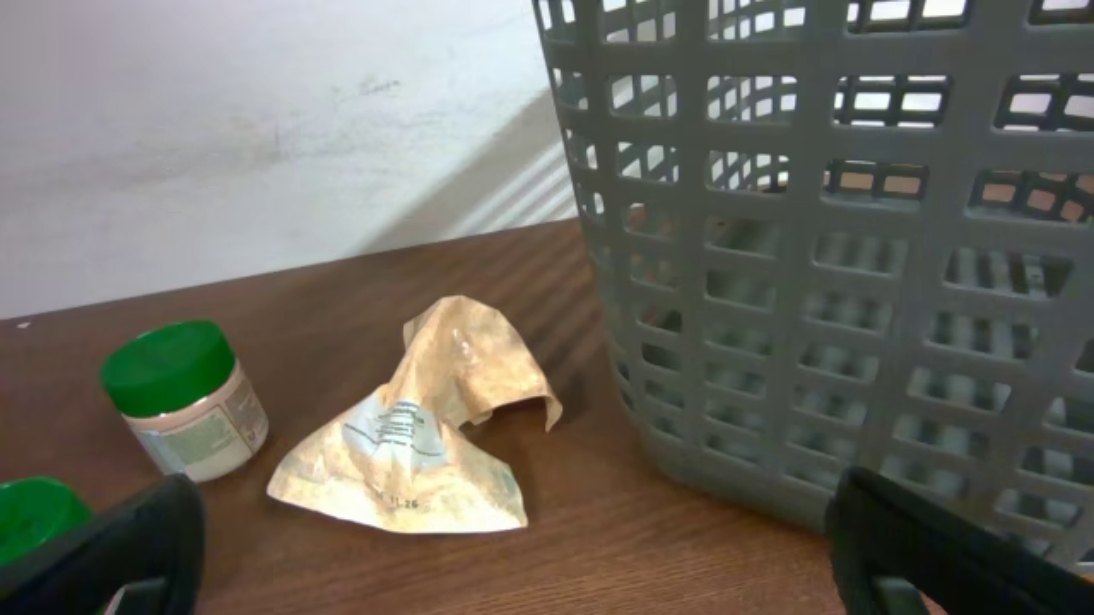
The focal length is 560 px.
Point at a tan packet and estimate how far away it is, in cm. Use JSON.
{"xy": [385, 470], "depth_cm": 27.8}
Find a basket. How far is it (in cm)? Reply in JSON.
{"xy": [829, 151], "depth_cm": 15.4}
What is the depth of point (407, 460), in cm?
27.9
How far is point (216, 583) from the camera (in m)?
0.285
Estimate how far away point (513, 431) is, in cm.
35.5
